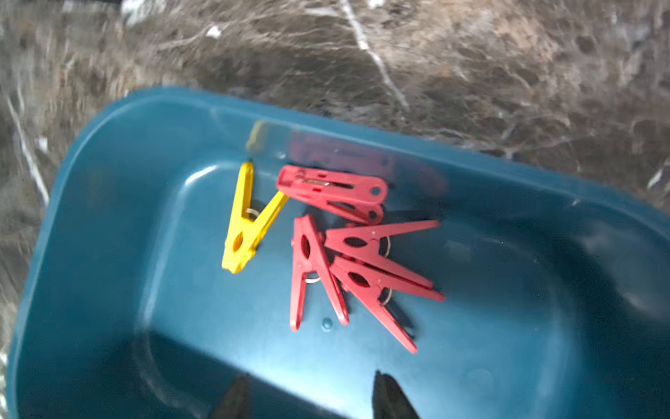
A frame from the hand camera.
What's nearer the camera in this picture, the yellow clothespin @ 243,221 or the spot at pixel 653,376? Should be the spot at pixel 653,376.
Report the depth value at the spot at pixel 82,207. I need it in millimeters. Around 138 mm.
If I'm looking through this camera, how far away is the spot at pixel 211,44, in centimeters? Looks like 19.5 cm.
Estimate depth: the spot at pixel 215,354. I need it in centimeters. Around 17.8 cm.
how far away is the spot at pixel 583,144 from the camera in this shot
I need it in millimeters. That's 168 mm.
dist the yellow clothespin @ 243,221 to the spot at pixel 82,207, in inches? It's about 2.9 in.
